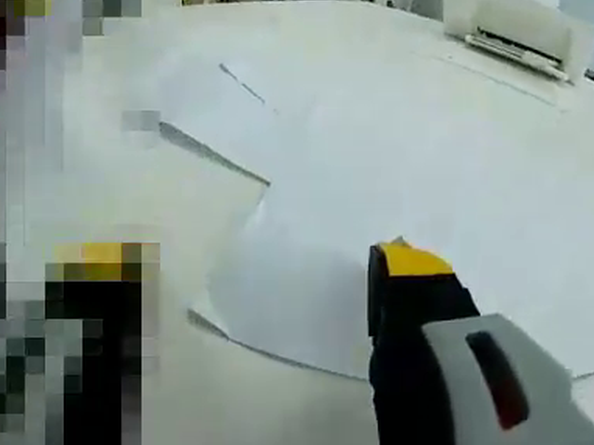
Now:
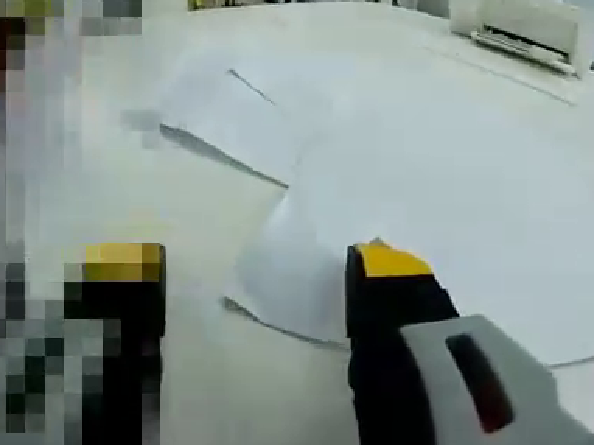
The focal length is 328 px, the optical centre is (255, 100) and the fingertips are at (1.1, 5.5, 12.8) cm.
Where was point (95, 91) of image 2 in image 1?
[88, 80]
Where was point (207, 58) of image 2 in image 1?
[199, 53]
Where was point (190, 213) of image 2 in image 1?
[173, 208]
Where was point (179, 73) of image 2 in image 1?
[171, 68]
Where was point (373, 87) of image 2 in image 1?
[363, 90]
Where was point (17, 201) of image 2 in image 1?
[1, 194]
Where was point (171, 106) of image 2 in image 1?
[161, 100]
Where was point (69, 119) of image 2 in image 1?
[60, 106]
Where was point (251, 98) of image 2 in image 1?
[240, 95]
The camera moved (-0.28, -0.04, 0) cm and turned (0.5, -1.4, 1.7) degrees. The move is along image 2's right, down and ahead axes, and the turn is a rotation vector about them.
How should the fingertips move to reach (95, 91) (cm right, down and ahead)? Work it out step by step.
Same point in image 1: (88, 80)
Lens distortion: too large to triangulate
Depth ≈ 27.4 cm
Right of the camera ≈ -14.6 cm
Down from the camera ≈ -0.8 cm
From the fingertips = (right, down, depth) - fingertips = (-14.6, -0.8, 27.4) - (1.1, 5.5, 12.8) = (-15.7, -6.3, 14.6) cm
Is that point where the fingertips would close? no
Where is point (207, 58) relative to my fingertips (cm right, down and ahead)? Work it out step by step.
Same point in image 1: (199, 53)
Lens distortion: small
With the camera's turn undone = (199, 53) rotated by (-0.5, 1.4, -1.7) degrees = (206, 58)
Parallax in x = 206 - 207 = -1 px, too small to triangulate
Depth ≈ 36.8 cm
Right of the camera = (x - centre x) · depth / focal length = (207 - 255) · 36.8 / 328 = -5.4 cm
Down from the camera = (y - centre y) · depth / focal length = (58 - 100) · 36.8 / 328 = -4.7 cm
From the fingertips = (right, down, depth) - fingertips = (-5.4, -4.7, 36.8) - (1.1, 5.5, 12.8) = (-6.5, -10.2, 24.0) cm
Is that point where the fingertips would close? no
